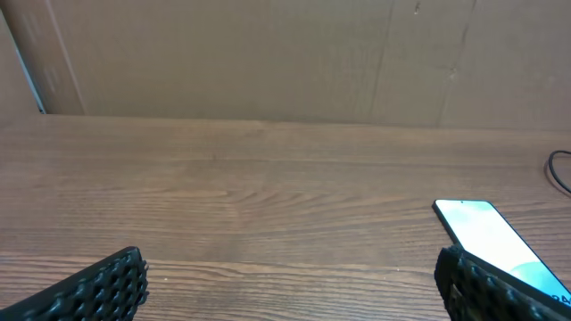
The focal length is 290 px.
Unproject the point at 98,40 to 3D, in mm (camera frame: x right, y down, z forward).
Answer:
(-375, -241, 573)

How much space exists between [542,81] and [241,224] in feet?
2.139

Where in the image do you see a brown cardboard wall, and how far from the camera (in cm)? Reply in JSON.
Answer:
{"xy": [267, 53], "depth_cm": 56.2}

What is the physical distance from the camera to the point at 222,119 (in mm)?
632

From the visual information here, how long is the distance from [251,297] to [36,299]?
22.4cm

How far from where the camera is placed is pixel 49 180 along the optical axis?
416 millimetres

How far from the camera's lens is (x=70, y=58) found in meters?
0.593

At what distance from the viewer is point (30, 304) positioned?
62 millimetres

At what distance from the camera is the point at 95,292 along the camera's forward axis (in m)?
0.075

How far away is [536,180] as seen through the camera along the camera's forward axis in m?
0.445

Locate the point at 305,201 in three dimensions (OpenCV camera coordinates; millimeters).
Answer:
(26, 54, 390)

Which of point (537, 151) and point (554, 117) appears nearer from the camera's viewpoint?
point (537, 151)

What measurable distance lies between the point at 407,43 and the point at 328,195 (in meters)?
0.347

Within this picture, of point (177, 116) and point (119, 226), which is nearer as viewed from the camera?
point (119, 226)

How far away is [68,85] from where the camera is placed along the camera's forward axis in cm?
62.0

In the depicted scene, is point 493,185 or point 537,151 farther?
point 537,151

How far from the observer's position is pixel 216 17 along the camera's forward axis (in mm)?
534

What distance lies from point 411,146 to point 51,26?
0.735 m
